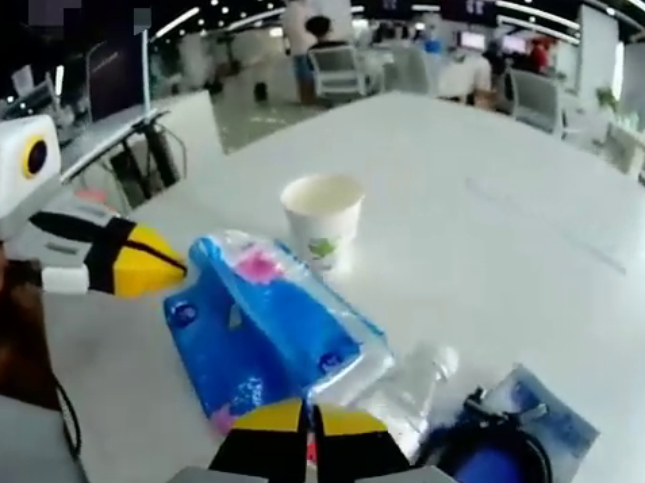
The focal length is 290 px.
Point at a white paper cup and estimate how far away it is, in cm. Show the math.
Location: (322, 219)
Edge pixels: (291, 230), (360, 210)
Size in pixels = √((360 - 291)² + (230 - 210)²) = 72 px
True size ≈ 6.0 cm
Distance = focal length × true size / size in pixels = 290 × 6.0 / 72 = 24.2 cm
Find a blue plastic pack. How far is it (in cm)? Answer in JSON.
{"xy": [267, 329], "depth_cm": 14.4}
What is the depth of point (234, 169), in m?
0.494
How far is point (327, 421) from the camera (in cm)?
8.8
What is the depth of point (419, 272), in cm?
27.1
